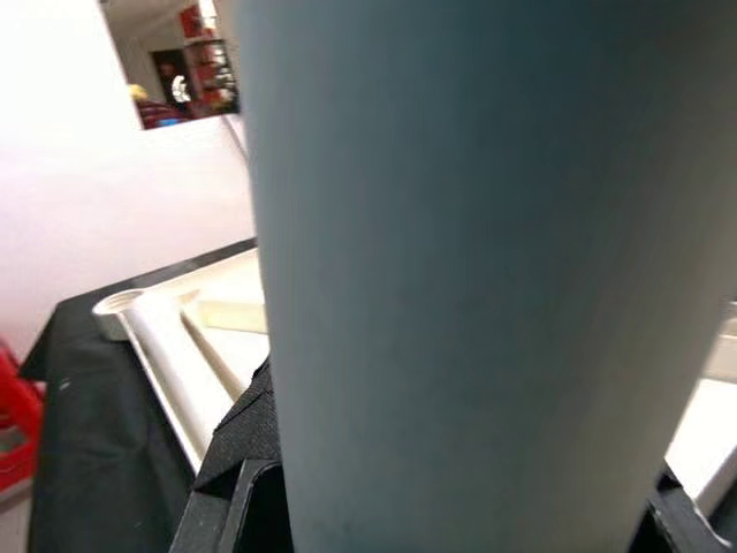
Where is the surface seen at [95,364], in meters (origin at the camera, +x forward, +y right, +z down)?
(0.409, -0.240, 0.079)

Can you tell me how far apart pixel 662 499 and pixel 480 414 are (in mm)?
35

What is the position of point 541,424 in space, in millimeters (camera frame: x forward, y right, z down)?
(50, 18, 16)

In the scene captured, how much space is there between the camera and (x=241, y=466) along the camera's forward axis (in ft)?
0.22

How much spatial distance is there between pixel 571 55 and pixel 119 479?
334mm

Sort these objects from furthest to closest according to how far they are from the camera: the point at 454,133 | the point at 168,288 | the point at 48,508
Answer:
1. the point at 168,288
2. the point at 48,508
3. the point at 454,133

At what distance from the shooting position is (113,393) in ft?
1.20

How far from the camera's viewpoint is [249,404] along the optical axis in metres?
0.08

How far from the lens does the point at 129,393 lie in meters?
0.36

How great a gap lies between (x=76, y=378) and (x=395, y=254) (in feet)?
1.44

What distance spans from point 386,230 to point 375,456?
0.03 m

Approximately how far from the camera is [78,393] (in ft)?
1.23

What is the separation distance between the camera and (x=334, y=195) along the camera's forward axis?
0.04 m

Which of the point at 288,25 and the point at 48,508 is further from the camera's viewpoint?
the point at 48,508

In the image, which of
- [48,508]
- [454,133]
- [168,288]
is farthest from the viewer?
[168,288]

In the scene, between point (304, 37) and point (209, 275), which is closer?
point (304, 37)

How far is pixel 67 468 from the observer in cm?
30.2

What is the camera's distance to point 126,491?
0.911 ft

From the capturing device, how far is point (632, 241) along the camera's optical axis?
42 mm

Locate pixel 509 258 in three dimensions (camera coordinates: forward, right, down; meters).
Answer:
(0.043, 0.013, -0.001)

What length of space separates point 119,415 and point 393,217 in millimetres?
368

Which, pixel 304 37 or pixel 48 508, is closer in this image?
pixel 304 37

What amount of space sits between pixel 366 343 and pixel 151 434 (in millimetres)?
323
